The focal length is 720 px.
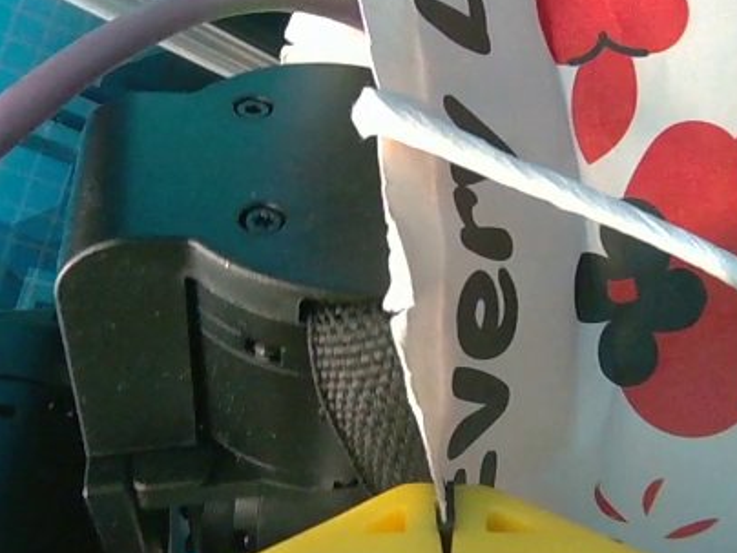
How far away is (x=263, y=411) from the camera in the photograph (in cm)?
11.5

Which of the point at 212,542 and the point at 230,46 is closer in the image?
the point at 212,542

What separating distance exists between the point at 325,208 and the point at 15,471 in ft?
0.306

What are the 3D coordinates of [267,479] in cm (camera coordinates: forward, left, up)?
(12.7, 1.7, -3.5)

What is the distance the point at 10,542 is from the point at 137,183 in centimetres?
8.2

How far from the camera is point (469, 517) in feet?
0.260

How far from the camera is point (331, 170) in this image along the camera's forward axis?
111mm

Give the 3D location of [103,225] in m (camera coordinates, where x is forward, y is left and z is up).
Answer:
(0.100, 0.035, 0.007)

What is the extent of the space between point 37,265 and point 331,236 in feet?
2.656

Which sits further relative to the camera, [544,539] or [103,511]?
[103,511]

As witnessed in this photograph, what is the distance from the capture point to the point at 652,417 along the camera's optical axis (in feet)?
0.402

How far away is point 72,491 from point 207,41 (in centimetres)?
89.3

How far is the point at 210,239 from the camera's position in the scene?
99 mm

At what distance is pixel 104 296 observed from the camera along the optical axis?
103mm

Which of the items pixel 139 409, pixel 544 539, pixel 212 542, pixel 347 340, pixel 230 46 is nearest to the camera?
pixel 544 539

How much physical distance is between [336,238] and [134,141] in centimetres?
3.6

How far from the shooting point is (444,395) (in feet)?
0.302

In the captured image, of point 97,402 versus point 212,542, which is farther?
point 212,542

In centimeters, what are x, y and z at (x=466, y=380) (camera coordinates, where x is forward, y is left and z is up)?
(9.5, -1.3, -1.4)

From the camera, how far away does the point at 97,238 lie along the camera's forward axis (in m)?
0.098

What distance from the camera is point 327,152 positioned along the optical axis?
114mm

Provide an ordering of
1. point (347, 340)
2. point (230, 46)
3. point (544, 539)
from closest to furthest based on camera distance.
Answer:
point (544, 539) < point (347, 340) < point (230, 46)

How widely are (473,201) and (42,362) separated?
11.8 centimetres
